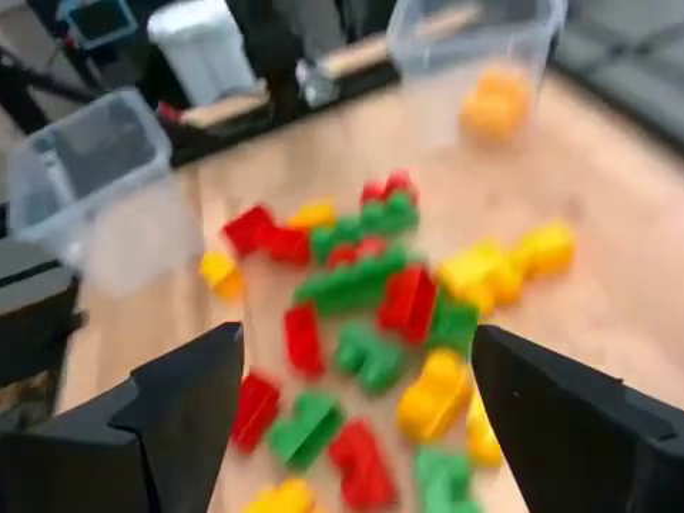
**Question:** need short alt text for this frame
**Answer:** Gripper above scattered toy blocks

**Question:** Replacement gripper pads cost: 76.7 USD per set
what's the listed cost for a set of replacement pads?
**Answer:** A set of replacement gripper pads costs 76.7 USD.

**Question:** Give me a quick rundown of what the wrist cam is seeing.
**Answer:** Toy building blocks are scattered over a light wood-look surface, with clear plastic bins near the far edge. Two dark gripper fingers come in from the lower left and right. The image is fairly blurry.

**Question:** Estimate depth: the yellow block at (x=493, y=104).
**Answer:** Looks like 55.9 cm.

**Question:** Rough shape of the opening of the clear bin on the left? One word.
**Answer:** Rectangular

